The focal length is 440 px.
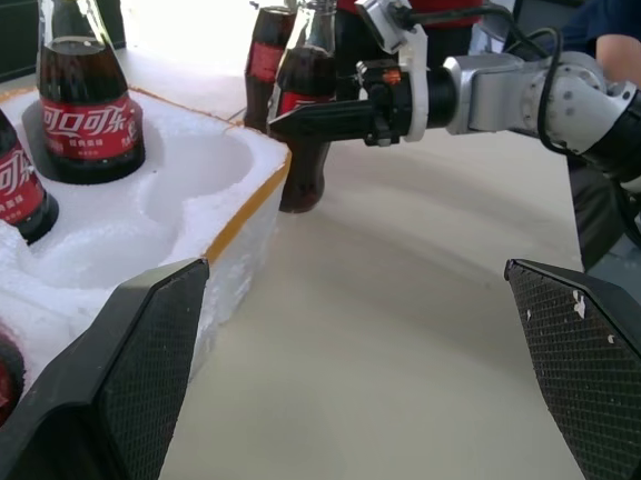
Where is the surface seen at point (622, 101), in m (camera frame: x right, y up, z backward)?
(0.213, 0.098, -0.307)

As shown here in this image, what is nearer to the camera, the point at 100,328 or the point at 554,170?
the point at 100,328

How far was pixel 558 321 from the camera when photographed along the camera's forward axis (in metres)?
0.08

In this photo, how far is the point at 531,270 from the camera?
0.09 meters

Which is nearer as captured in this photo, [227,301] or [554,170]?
[227,301]

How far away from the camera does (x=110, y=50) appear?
24.4 cm

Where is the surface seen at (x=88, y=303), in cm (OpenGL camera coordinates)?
(-8.7, -2.4, -16.3)

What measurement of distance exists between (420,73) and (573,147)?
128 millimetres

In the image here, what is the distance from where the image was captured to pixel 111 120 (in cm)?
25.4

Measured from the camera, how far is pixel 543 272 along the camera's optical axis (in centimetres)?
8.9

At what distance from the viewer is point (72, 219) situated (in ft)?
0.77

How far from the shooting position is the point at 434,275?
351 millimetres

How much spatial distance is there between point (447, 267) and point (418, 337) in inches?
3.34

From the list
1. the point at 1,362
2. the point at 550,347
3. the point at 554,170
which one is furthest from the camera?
the point at 554,170

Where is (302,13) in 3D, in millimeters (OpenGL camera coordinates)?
(-13, 157, -303)

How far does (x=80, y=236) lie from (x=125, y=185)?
52 millimetres

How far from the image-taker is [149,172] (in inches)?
10.81

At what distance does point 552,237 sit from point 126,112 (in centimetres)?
38.4

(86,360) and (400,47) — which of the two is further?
(400,47)

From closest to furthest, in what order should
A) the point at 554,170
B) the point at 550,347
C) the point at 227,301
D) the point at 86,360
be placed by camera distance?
the point at 86,360
the point at 550,347
the point at 227,301
the point at 554,170

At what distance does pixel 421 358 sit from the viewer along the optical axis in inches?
11.24

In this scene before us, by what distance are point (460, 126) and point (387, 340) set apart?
0.577 ft

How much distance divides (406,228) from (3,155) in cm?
29.6
